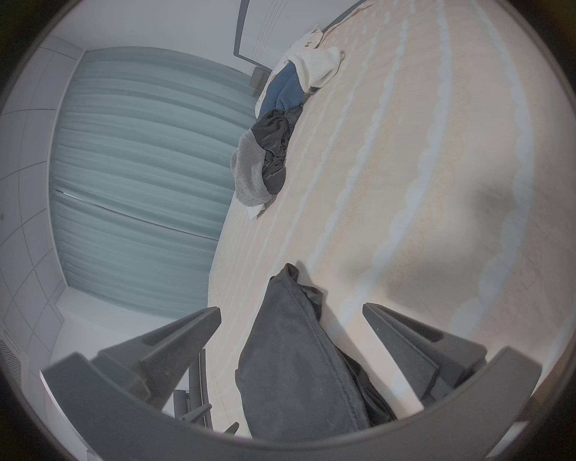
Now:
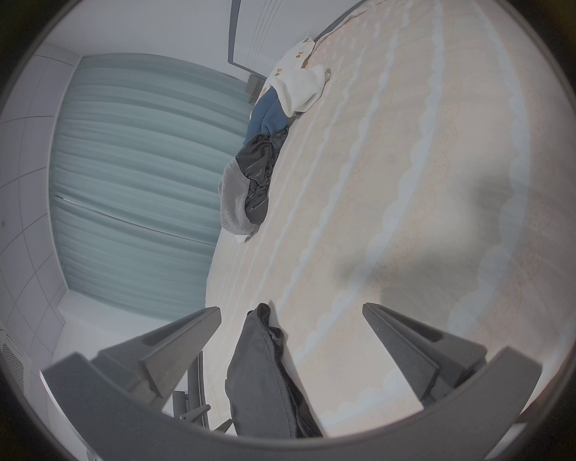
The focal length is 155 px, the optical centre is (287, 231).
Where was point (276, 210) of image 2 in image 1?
[297, 172]
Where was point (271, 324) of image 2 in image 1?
[302, 284]
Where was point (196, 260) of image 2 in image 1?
[199, 256]
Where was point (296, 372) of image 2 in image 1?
[344, 333]
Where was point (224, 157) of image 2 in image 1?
[228, 149]
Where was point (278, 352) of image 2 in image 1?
[316, 314]
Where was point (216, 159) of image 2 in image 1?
[221, 152]
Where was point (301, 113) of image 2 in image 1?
[317, 89]
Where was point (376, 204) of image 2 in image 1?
[415, 128]
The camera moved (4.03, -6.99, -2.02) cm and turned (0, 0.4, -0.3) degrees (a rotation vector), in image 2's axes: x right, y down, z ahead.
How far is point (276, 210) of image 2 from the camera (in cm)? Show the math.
Same point in image 1: (297, 172)
Lens distortion: small
With the camera's turn undone = (297, 172) rotated by (0, -0.4, 0.3) degrees = (296, 172)
Shift in y = 172 - 210 = -38 px
Pixels from centre = 172 - 231 = -59 px
Depth = (focal length * move down - pixels from centre * move ahead) / shift = (155 * (-6.99) - (-59) * (-2.02)) / (-38) = (-1083.45 - 119.18) / (-38) = -1202.63 / (-38) = 31.6 cm
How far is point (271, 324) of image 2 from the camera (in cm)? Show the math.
Same point in image 1: (302, 284)
Lens distortion: too large to triangulate
Depth by eye ~ 21.7 cm
